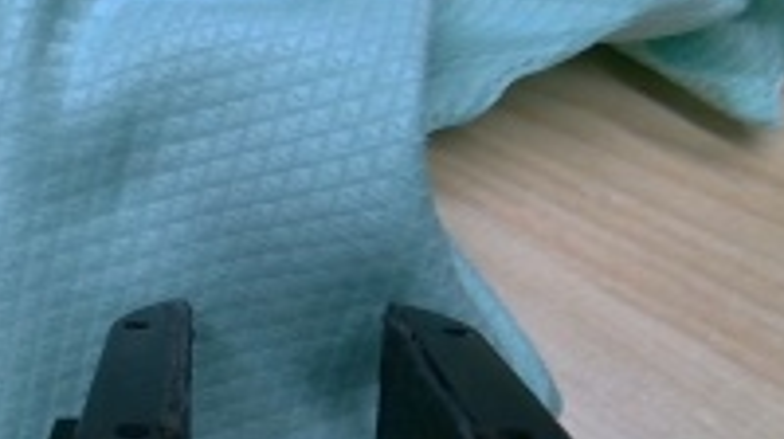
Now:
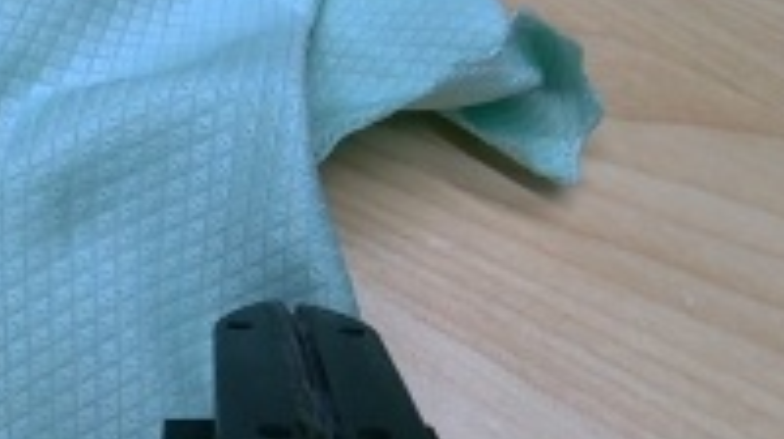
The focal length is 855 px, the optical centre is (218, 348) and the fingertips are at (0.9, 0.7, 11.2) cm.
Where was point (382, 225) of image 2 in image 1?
[554, 179]
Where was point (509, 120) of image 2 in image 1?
[691, 54]
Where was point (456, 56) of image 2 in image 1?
out of view
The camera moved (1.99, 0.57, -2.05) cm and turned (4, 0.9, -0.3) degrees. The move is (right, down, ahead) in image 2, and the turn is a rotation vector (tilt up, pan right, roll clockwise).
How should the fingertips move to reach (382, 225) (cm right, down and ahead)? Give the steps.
In image 1: (554, 179)
Lens distortion: small
With the camera's turn undone = (554, 179) rotated by (-4, -0.9, 0.3) degrees = (536, 243)
Parallax in x = 536 − 382 = 154 px
Pixels from centre = 536 − 218 = 318 px
Depth = (focal length × move right − pixels from centre × move ahead) / parallax = (855 × 1.99 − 318 × (-2.05)) / 154 = (1701.45 − (-651.9)) / 154 = 2353.35 / 154 = 15.3 cm
Right of the camera = (x − centre x) × depth / focal length = (382 − 218) × 15.3 / 855 = 2.9 cm
Down from the camera = (y − centre y) × depth / focal length = (225 − 348) × 15.3 / 855 = -2.2 cm
Offset = (right, down, depth) − fingertips = (2.9, -2.2, 15.3) − (0.9, 0.7, 11.2) = (2.0, -2.9, 4.1) cm
If I closed now, would that point be between the fingertips? no
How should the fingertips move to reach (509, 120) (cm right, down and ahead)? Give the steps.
In image 1: (691, 54)
Lens distortion: small
With the camera's turn undone = (691, 54) rotated by (-4, -0.9, 0.3) degrees = (665, 124)
Parallax in x = 665 − 509 = 156 px
Pixels from centre = 665 − 218 = 447 px
Depth = (focal length × move right − pixels from centre × move ahead) / parallax = (855 × 1.99 − 447 × (-2.05)) / 156 = (1701.45 − (-916.35)) / 156 = 2617.8 / 156 = 16.8 cm
Right of the camera = (x − centre x) × depth / focal length = (509 − 218) × 16.8 / 855 = 5.7 cm
Down from the camera = (y − centre y) × depth / focal length = (120 − 348) × 16.8 / 855 = -4.5 cm
Offset = (right, down, depth) − fingertips = (5.7, -4.5, 16.8) − (0.9, 0.7, 11.2) = (4.8, -5.2, 5.6) cm
If I closed now, would that point be between the fingertips? no
